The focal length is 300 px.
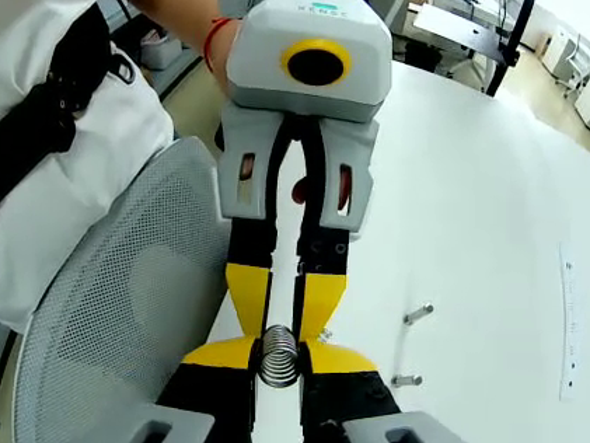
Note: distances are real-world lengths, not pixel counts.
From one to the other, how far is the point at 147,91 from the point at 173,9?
9.6cm

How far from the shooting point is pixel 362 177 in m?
0.147

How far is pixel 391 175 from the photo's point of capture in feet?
1.531

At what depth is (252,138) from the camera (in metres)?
0.144

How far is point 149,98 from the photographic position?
0.859 feet

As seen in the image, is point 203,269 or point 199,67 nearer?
point 203,269

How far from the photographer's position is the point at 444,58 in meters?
2.096

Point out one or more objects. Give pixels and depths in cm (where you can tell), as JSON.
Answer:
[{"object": "grey mesh office chair", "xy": [112, 318]}, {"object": "spring", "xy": [280, 363], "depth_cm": 10.1}]

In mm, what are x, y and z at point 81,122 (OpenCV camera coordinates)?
(-156, -71, 169)

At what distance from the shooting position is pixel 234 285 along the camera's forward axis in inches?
5.28

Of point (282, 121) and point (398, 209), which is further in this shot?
point (398, 209)

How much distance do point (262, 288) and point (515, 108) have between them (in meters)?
0.893

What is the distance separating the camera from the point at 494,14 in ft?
4.323

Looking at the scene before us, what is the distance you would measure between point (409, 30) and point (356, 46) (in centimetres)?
314.8

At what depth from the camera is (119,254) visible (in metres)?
0.261

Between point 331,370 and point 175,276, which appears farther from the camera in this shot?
point 175,276

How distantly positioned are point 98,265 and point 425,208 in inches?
17.59

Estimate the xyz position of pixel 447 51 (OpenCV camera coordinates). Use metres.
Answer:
(1.451, -1.528, 2.157)
